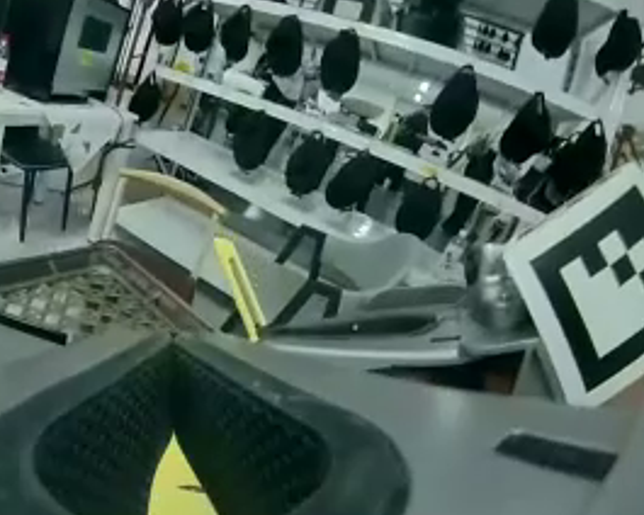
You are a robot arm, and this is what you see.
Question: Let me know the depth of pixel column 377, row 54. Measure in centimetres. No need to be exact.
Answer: Approximately 162 centimetres

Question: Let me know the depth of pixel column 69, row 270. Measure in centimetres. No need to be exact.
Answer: Approximately 54 centimetres

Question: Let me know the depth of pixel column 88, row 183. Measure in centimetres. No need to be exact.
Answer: Approximately 193 centimetres

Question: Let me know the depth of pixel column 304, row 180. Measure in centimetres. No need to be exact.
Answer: Approximately 143 centimetres

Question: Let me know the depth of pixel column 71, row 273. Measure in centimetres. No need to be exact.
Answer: Approximately 54 centimetres

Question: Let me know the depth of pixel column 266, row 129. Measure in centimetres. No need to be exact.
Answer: Approximately 142 centimetres

